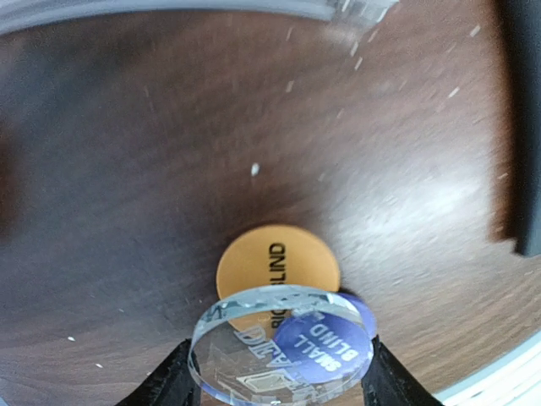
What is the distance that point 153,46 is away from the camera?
8.9cm

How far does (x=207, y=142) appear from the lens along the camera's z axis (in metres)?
0.099

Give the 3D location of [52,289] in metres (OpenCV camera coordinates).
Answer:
(-0.119, 0.042, 0.114)

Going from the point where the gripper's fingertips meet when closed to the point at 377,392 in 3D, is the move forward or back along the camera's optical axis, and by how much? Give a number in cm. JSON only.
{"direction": "back", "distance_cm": 1.7}

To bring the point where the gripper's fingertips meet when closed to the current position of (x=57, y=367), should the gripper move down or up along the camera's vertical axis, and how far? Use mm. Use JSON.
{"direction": "down", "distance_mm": 51}

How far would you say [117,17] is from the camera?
84 mm

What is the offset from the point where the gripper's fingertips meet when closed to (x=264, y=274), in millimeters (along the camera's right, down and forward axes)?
(-6, -28, 14)

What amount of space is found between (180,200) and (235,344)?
56 mm

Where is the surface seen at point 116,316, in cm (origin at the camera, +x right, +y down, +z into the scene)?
(-7.9, 5.2, 11.7)

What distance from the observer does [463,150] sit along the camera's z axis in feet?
0.331

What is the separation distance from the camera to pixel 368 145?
10.0 cm

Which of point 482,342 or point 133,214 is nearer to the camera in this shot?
point 133,214

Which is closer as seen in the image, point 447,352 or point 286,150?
point 286,150

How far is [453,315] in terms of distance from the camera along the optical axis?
0.398 feet

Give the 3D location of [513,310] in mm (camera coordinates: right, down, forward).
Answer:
(142, 60, 124)

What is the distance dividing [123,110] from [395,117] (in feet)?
0.342

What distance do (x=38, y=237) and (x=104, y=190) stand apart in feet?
0.172

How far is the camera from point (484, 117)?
9.7cm

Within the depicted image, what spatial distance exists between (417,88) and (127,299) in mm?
154

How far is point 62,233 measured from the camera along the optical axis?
10.6 centimetres

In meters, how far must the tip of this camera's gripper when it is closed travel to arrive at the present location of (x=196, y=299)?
0.044

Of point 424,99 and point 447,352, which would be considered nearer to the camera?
point 424,99

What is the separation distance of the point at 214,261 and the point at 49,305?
0.350ft

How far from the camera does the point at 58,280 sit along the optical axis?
0.368 ft
